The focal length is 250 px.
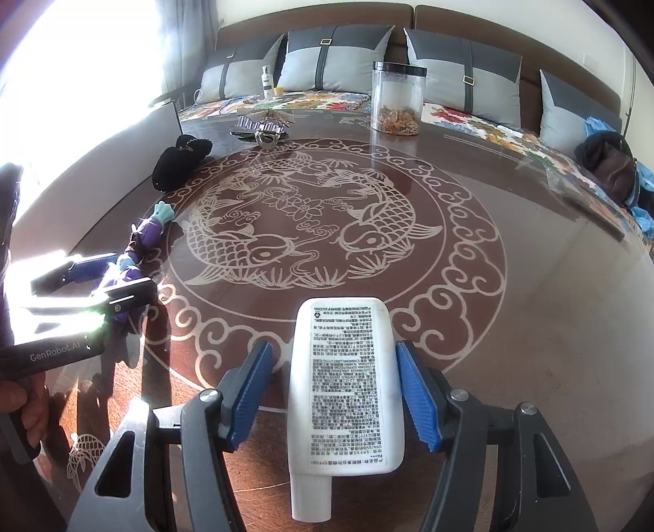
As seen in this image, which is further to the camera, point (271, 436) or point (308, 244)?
point (308, 244)

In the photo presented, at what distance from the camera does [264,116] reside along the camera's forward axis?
280 millimetres

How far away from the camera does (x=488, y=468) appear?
80 mm

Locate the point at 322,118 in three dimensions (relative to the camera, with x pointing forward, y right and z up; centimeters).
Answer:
(39.5, -1.5, 29.8)

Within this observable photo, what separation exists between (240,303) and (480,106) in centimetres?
118.3

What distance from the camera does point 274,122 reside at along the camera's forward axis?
28.7 cm

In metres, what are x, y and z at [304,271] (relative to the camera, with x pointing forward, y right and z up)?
(0.162, -0.017, 0.006)

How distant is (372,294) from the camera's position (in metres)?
0.150

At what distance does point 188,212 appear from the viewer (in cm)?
21.7

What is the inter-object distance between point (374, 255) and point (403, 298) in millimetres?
38

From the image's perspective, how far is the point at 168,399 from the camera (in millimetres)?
108

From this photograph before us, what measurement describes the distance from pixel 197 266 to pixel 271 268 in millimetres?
60

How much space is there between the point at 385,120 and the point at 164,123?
13.94 inches

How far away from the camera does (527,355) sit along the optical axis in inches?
4.56

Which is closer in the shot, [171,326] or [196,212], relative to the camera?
[171,326]

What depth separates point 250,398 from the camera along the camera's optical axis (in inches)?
3.21

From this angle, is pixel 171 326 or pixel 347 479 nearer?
pixel 347 479

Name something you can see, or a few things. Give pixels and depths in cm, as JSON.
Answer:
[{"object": "white tube", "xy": [348, 385], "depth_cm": 10.1}]
